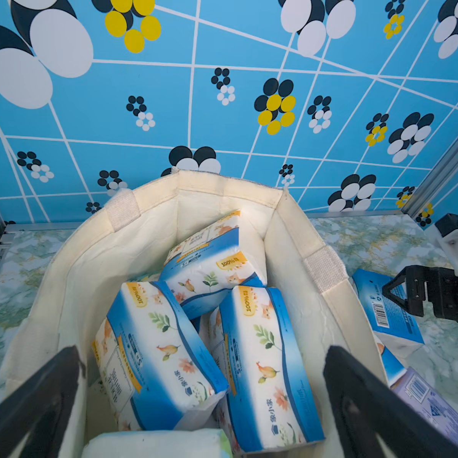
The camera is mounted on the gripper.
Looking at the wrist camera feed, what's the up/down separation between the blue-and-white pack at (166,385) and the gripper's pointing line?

Down: 12.8 cm.

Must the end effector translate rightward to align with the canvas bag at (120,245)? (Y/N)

N.

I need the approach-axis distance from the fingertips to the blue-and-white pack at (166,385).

Approx. 6.9 cm.

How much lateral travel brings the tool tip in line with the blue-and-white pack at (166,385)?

Left: 2.6 cm.

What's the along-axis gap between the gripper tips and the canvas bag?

Approx. 20.1 cm.

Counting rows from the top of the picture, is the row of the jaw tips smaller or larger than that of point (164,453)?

Smaller.

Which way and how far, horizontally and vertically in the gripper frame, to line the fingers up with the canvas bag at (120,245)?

Left: 9.3 cm, down: 8.3 cm.

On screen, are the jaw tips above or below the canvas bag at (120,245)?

Below.

